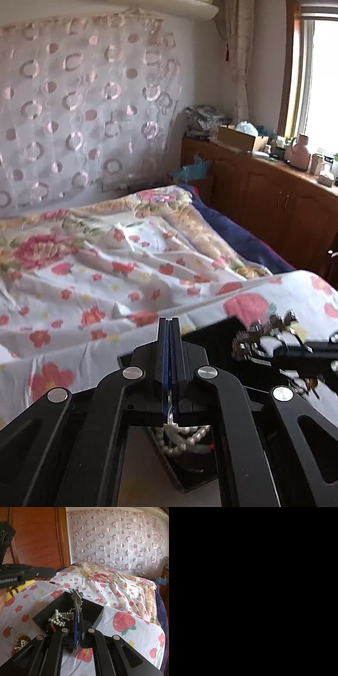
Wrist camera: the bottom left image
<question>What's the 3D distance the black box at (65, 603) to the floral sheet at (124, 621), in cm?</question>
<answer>That's roughly 19.2 cm.</answer>
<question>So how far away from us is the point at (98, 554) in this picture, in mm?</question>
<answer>Estimated at 1797 mm.</answer>
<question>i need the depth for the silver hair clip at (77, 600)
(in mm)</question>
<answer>Somewhere near 127 mm.</answer>
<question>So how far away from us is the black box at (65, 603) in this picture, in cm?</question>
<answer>Roughly 24.7 cm.</answer>
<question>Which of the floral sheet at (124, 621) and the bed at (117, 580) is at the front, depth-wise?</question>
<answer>The floral sheet, I think.</answer>
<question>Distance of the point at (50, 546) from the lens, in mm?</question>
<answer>I'd estimate 913 mm.</answer>
